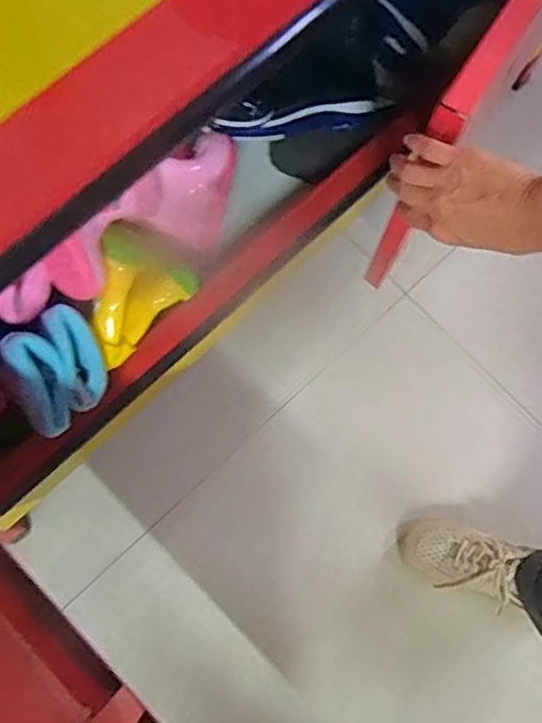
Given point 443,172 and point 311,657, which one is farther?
point 311,657

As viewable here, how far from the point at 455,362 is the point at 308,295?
0.877 ft

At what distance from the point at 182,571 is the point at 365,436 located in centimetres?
35.7

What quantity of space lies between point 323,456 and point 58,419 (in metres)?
0.446

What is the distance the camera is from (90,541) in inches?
36.94

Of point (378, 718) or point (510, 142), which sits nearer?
point (378, 718)

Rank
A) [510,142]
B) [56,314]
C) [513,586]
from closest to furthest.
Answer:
[56,314] → [513,586] → [510,142]

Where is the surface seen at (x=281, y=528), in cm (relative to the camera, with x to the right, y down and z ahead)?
(1.7, 26.3, 98.0)

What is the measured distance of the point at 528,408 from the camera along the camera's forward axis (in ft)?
3.338

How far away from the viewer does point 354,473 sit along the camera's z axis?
3.288 ft

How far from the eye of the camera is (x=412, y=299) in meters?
1.055

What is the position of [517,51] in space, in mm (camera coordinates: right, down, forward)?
(457, -575, 1162)

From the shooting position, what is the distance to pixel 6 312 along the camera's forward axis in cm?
72.6

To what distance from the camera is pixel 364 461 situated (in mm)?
1007

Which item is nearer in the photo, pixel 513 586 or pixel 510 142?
pixel 513 586

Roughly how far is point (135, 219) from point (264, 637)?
636 mm

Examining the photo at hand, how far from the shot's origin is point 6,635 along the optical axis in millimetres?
652

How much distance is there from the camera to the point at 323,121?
90.7 cm

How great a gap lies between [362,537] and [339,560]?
0.168 feet

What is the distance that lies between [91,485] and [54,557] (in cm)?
11.6

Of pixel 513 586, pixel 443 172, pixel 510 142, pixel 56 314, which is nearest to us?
pixel 443 172

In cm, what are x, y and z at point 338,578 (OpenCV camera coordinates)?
(10.6, 34.0, 97.3)

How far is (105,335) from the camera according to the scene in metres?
0.754
